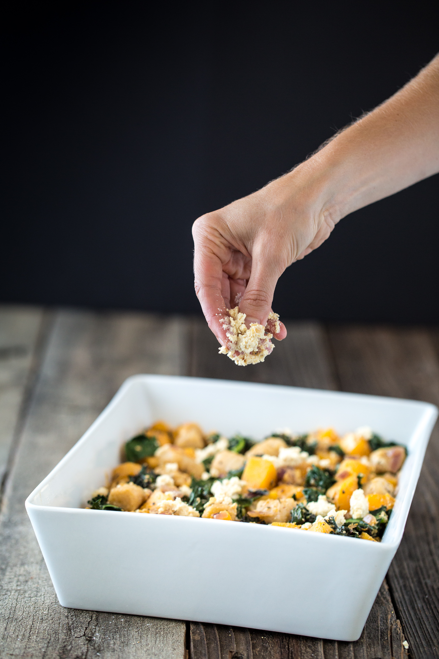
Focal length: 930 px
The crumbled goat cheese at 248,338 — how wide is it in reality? 4.0 cm
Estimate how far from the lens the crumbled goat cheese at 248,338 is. 63.2 cm
